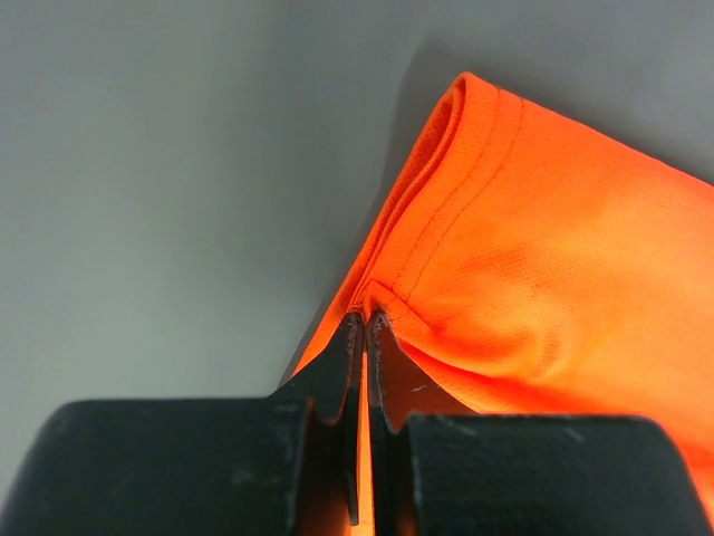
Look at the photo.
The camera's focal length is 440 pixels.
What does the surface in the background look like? It is a plain, smooth grey surface.
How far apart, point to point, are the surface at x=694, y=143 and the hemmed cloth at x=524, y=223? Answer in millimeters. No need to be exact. 53 mm
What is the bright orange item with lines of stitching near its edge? It is a piece of fabric with a stitched hem, possibly a garment.
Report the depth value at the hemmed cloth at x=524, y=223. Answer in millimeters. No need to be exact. 131 mm
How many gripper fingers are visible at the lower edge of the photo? Two gripper fingers.
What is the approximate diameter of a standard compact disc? About 12 centimetres.
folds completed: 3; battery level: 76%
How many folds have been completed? Three folds have been completed.
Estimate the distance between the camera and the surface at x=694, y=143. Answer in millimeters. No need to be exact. 125 mm
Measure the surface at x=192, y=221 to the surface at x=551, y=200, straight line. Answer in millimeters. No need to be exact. 111 mm
